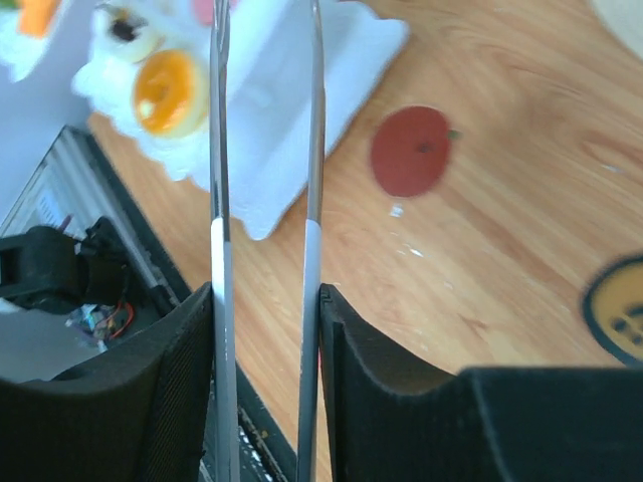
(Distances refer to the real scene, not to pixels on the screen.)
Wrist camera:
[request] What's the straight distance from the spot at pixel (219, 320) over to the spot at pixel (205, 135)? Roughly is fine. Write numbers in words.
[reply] two hundred forty-three millimetres
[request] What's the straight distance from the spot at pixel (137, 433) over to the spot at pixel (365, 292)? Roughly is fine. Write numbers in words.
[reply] three hundred forty millimetres
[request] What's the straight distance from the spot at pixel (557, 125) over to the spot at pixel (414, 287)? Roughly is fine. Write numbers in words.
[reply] one hundred sixty-eight millimetres
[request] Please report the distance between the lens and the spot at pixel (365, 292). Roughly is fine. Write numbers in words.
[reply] three hundred ninety-six millimetres
